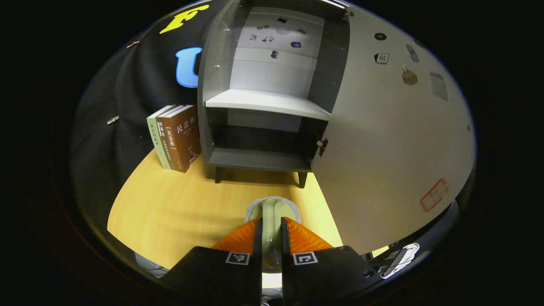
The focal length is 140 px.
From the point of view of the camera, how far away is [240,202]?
1.378ft

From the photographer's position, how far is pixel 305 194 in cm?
49.5

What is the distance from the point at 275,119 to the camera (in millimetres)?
605

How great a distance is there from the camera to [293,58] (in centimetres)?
43.9

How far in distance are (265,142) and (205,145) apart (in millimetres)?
245

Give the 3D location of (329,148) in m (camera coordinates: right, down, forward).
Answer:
(0.161, -0.020, 0.351)

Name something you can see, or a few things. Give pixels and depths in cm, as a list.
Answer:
- pale green cup (272, 212): 13.9 cm
- cabinet (263, 102): 34.2 cm

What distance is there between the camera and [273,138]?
56.6 centimetres

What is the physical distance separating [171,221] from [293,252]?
0.426 meters

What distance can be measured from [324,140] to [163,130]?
1.732ft

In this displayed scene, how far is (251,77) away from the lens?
0.493m

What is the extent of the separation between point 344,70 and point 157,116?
0.607 m

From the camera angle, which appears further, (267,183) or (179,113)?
(267,183)

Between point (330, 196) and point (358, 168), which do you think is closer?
point (358, 168)

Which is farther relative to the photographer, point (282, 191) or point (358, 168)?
point (282, 191)

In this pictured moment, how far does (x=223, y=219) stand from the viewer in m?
0.356

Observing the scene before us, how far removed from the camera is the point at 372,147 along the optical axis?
0.203 m

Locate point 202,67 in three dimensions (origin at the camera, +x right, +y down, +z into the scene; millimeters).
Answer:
(-156, -227, 220)
